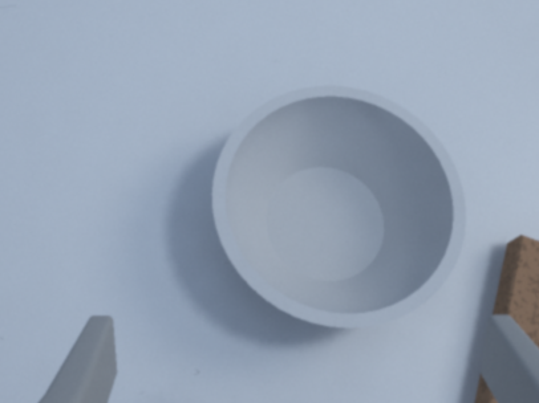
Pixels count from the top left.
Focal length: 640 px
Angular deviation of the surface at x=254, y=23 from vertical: 90°
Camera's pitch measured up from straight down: 20°
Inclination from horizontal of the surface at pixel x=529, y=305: 0°
